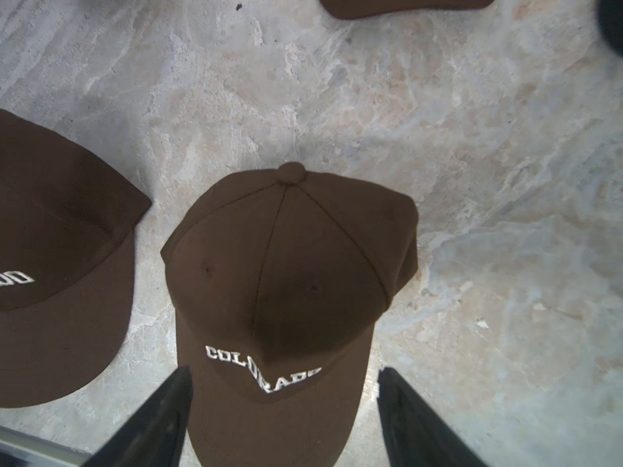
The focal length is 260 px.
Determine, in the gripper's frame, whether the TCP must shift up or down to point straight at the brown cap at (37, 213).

Up.

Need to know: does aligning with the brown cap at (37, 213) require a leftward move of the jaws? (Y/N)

Y.

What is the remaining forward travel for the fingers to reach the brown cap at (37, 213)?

3.9 in.

